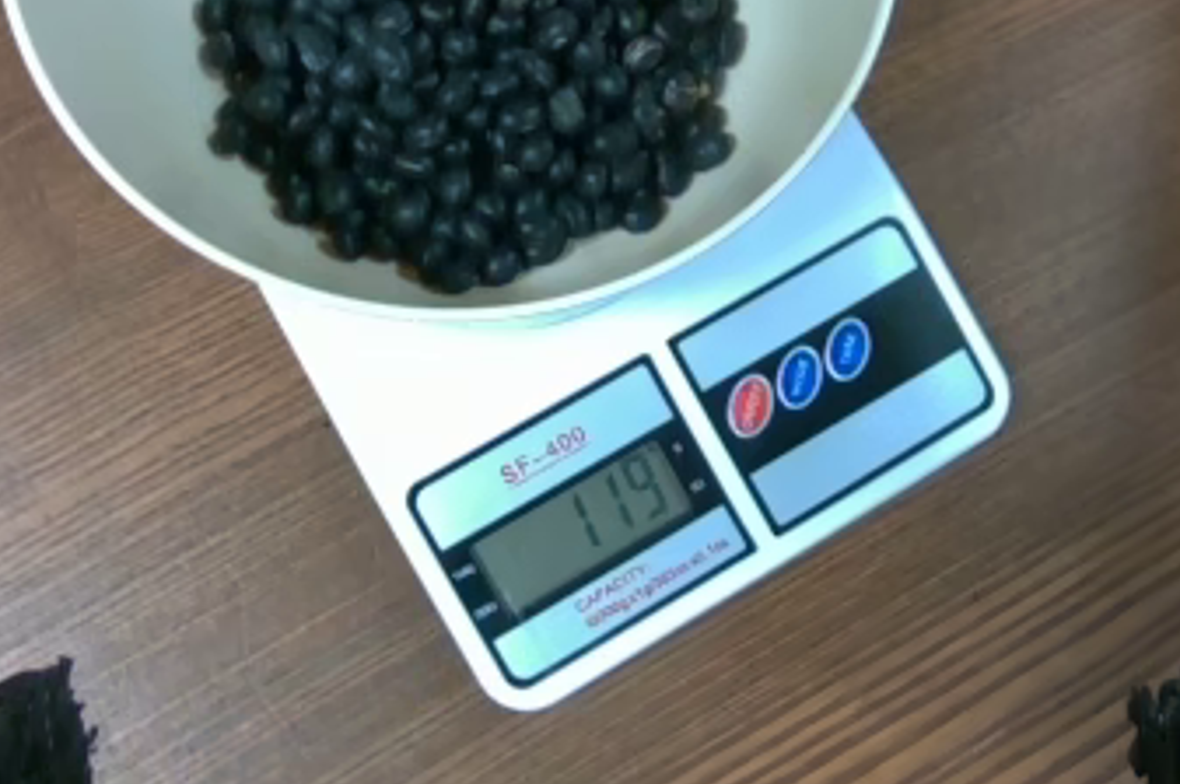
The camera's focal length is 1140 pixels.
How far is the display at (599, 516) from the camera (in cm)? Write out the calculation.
True span ≈ 5.0 cm
Endpoints: (490, 584), (669, 474)
Span in pixels = √((669 − 490)² + (584 − 474)²) = 210 px
Depth = focal length × true span ÷ span in pixels = 1140 × 5.0 ÷ 210 = 27.1 cm
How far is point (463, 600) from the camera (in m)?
0.271
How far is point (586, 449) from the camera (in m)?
0.277
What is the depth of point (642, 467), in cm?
27.9
